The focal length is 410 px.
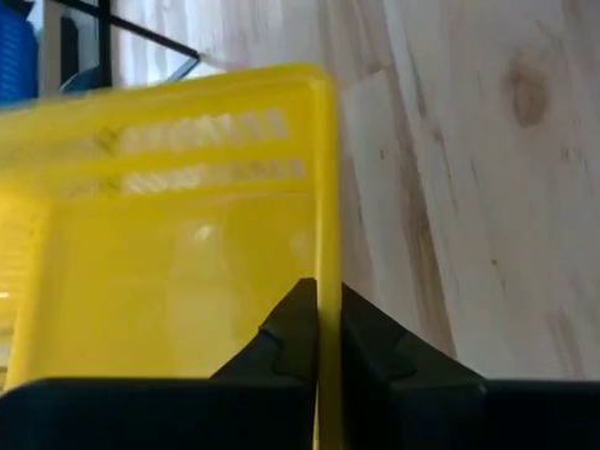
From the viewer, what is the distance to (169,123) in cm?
14.5

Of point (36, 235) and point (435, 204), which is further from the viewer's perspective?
point (435, 204)

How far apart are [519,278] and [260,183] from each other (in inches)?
5.61

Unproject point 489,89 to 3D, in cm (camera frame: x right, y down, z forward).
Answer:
(10.6, -7.6, 22.9)

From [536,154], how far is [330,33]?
0.179 meters

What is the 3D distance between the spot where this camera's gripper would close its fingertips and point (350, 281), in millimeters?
171

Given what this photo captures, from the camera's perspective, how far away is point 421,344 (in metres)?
0.070

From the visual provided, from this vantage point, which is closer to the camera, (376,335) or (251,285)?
(376,335)

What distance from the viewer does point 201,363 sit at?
0.540 feet

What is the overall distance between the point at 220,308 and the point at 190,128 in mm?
74

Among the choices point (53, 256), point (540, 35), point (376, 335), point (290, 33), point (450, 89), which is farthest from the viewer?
point (290, 33)

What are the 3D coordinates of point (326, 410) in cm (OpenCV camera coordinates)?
(0.5, 3.7, 8.1)

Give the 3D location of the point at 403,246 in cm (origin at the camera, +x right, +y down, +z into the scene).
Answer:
(6.4, 1.4, 25.5)

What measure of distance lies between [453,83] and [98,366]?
0.797 ft

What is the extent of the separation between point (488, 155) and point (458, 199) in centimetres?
2.9

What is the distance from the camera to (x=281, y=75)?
0.403 ft

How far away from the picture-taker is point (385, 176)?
0.268 meters

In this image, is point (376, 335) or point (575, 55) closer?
point (376, 335)

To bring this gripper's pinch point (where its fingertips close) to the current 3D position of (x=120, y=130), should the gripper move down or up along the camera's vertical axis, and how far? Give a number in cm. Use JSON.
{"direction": "up", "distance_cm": 5.6}

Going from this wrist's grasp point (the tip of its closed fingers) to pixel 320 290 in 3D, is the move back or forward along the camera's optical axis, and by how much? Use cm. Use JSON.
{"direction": "back", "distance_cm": 1.8}

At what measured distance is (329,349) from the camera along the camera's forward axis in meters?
0.084

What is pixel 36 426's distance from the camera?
34 mm

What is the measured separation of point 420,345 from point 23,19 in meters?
0.385

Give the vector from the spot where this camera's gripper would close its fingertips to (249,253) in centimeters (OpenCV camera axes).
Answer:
(-2.9, -0.8, 6.2)

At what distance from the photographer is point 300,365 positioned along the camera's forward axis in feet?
0.201

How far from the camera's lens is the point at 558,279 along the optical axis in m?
0.199

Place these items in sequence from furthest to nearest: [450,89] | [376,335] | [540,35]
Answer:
[450,89], [540,35], [376,335]
